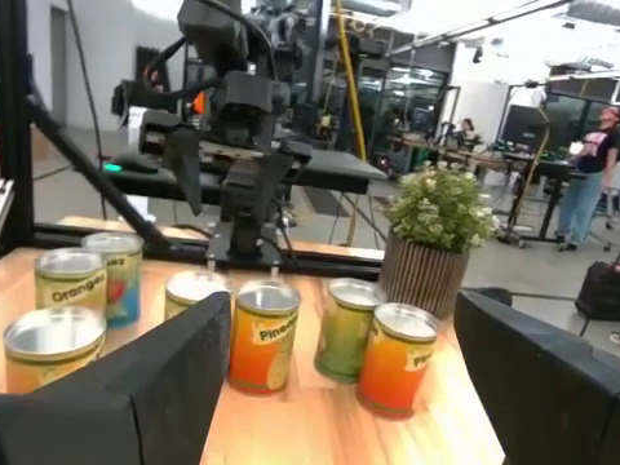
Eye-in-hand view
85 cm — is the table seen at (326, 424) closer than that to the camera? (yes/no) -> yes
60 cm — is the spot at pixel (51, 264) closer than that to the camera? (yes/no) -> yes
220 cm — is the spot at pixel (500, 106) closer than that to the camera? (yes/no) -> no
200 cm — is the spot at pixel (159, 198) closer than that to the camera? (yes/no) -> yes
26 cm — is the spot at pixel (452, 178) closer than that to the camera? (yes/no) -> no
